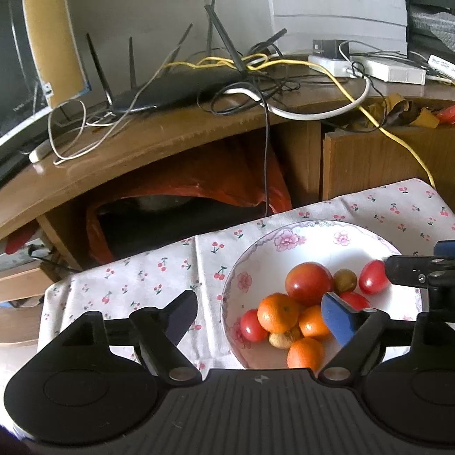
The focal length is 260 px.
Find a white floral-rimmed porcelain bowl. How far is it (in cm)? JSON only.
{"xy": [332, 233], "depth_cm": 26.6}
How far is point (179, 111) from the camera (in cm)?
32.9
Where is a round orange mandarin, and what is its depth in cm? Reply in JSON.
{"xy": [278, 312], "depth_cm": 19.3}
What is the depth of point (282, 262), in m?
0.265
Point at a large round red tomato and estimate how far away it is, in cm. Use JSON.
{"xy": [309, 282], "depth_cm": 21.5}
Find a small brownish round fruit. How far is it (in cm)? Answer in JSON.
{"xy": [345, 281], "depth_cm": 22.5}
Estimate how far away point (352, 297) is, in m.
0.214
